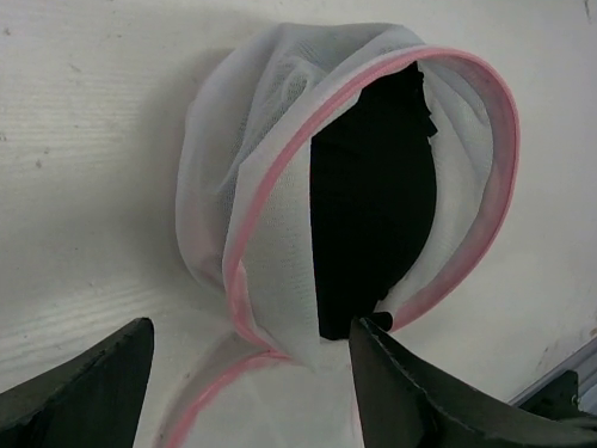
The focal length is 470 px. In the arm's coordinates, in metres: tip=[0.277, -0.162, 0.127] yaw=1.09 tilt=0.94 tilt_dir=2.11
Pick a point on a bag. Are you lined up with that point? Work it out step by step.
Bag: pixel (226, 197)
Where the gripper would land, going straight down: (132, 274)
Offset right in the picture ≈ 0.019 m
Offset up in the picture ≈ 0.040 m
Picture right, in the arm's axes = (cos(yaw), sin(yaw)) = (cos(1.09), sin(1.09)) = (0.462, 0.887)
Picture up, in the arm's axes = (-sin(yaw), cos(yaw)) = (-0.887, 0.462)
Move = offset right × picture right + offset up × picture up = 0.019 × (0.462, 0.887) + 0.040 × (-0.887, 0.462) = (-0.027, 0.035) m
Goal = tip + move = (0.277, -0.162) + (-0.027, 0.035) = (0.250, -0.127) m
Length of the move = √((-0.027)² + 0.035²) = 0.044 m
Lined up (within 0.02 m)? 0.044 ≥ 0.02, so no
